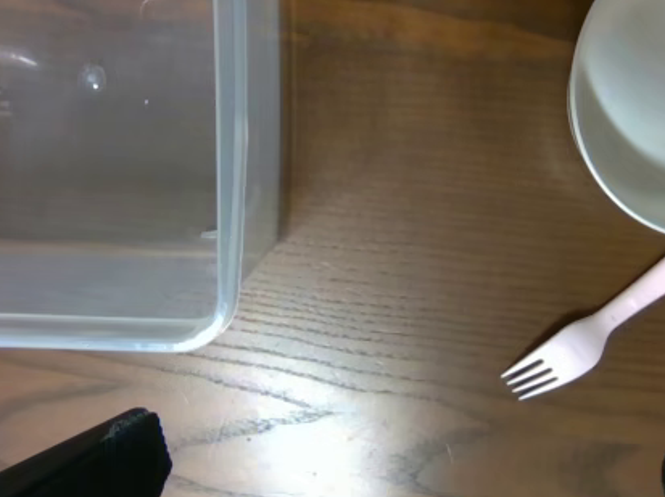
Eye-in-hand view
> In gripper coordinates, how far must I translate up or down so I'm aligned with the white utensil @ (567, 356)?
Down: 75mm.
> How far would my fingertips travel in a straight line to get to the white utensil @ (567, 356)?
Roughly 180mm.
